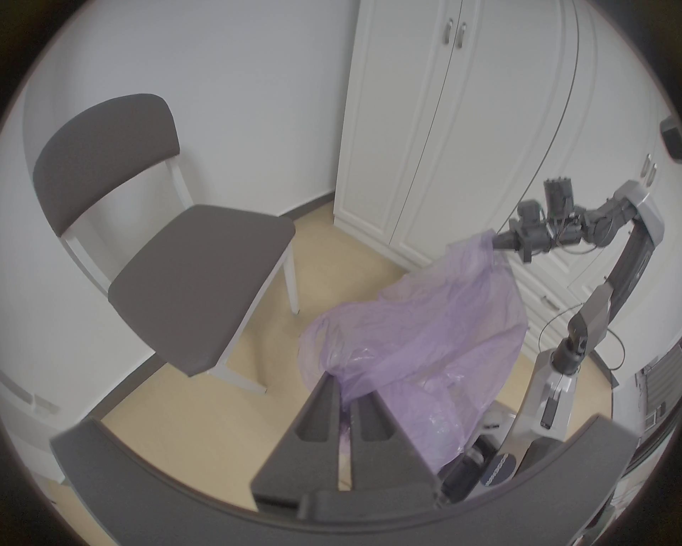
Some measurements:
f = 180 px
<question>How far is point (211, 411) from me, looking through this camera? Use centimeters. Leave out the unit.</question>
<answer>45.7</answer>
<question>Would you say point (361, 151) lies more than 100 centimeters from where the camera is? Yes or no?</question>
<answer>No.</answer>
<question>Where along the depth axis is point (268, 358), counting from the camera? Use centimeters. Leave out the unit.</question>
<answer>62.3</answer>
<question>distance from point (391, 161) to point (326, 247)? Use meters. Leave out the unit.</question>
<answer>0.554</answer>
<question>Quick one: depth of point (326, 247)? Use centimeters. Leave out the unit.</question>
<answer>103.4</answer>
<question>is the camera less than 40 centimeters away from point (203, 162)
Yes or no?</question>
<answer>No.</answer>
